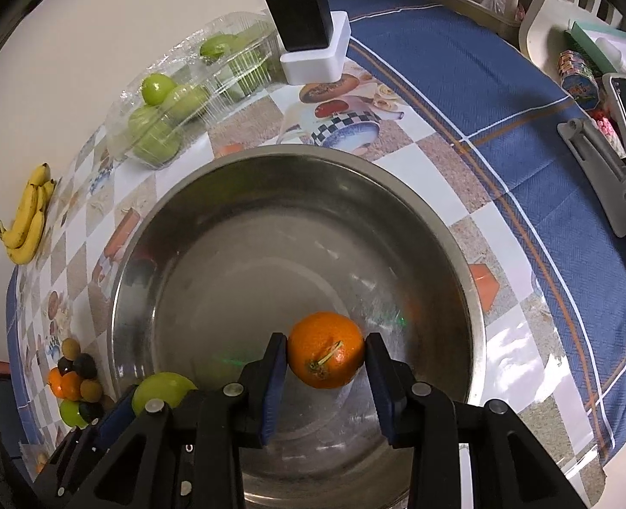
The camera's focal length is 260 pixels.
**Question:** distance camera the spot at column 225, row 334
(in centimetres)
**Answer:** 16 centimetres

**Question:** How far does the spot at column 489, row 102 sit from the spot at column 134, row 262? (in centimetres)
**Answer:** 30 centimetres

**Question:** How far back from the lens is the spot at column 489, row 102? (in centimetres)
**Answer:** 15 centimetres

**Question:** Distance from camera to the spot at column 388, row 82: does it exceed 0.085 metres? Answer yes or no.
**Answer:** yes

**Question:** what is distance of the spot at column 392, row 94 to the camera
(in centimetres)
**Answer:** 17 centimetres

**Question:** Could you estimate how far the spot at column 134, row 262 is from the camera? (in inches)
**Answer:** 6 inches

